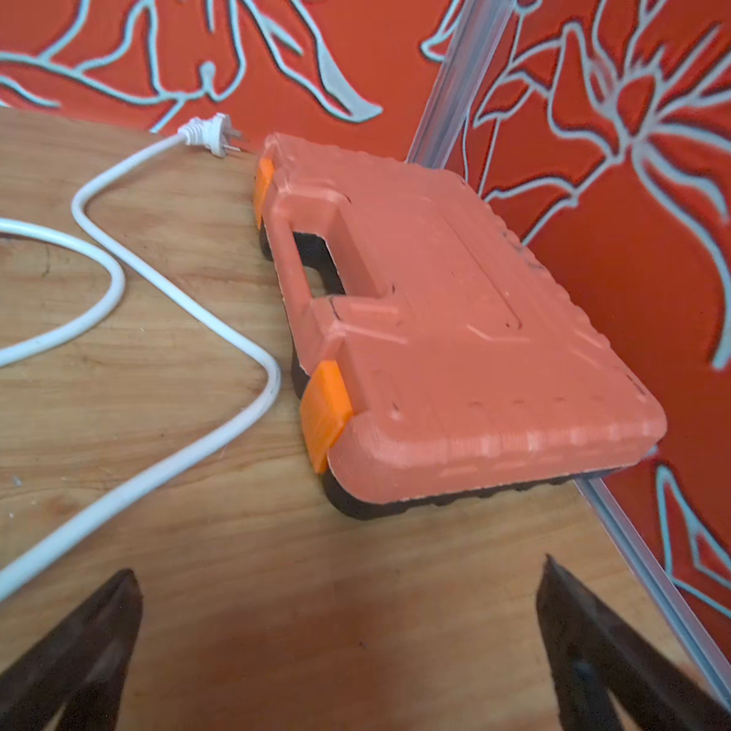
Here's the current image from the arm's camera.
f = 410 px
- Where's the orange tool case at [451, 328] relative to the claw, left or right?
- right
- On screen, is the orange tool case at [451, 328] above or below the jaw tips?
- above
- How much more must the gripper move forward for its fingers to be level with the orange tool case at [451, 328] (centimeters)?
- 12.9 cm
